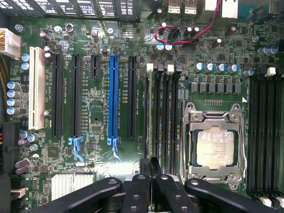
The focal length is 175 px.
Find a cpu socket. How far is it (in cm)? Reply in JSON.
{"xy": [216, 141], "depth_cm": 20.0}
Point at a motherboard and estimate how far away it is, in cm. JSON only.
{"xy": [95, 117], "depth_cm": 19.8}
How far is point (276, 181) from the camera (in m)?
0.209
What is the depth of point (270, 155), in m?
0.209
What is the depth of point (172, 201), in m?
0.081
